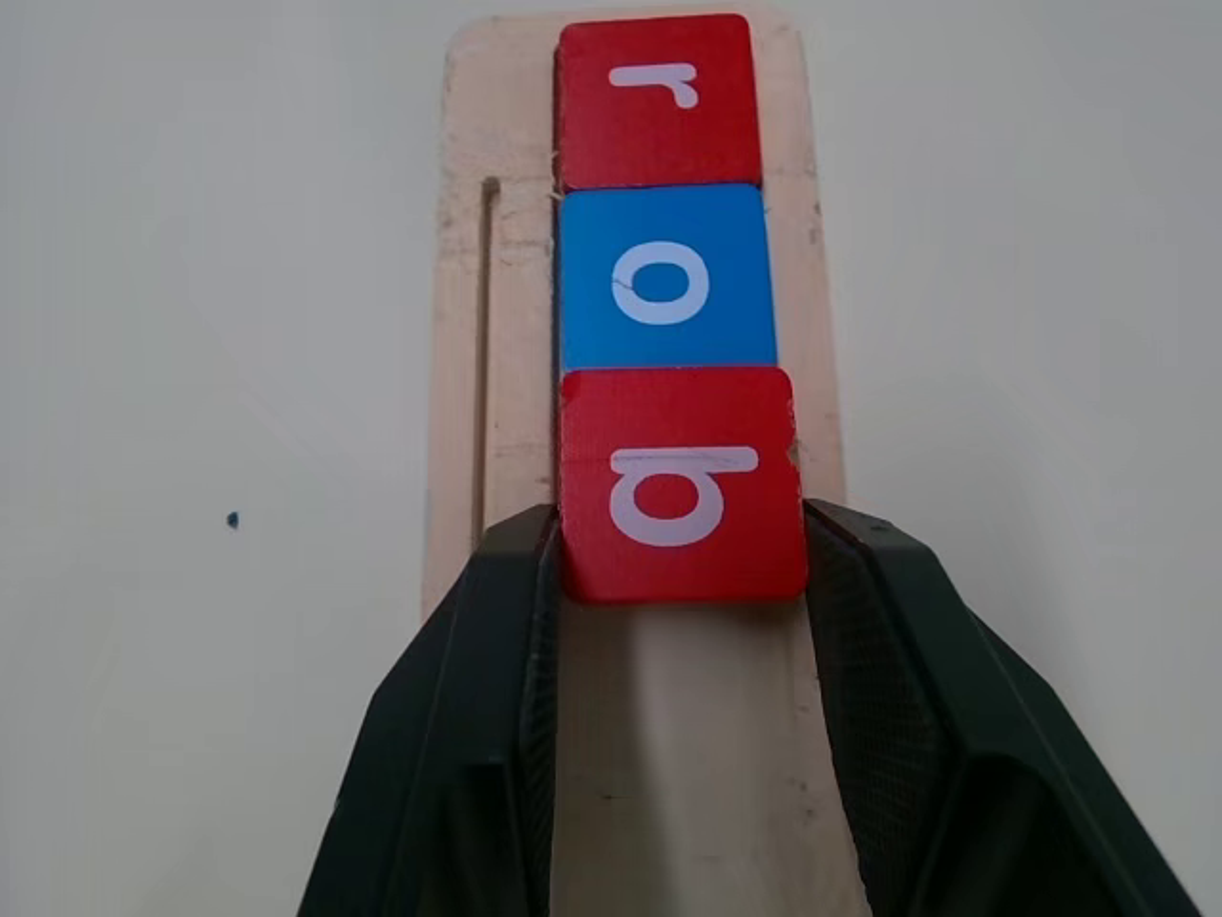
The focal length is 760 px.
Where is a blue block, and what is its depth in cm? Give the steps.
Position in the image: (690, 295)
Endpoints: (559, 279), (767, 275)
Apparent size = √((767 − 559)² + (279 − 275)²) = 208 px
True size ≈ 3.0 cm
Depth = focal length × true size ÷ apparent size = 760 × 3.0 ÷ 208 = 11.0 cm
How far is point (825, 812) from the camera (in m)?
0.097
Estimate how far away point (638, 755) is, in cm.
10.2
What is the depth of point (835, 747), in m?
0.084
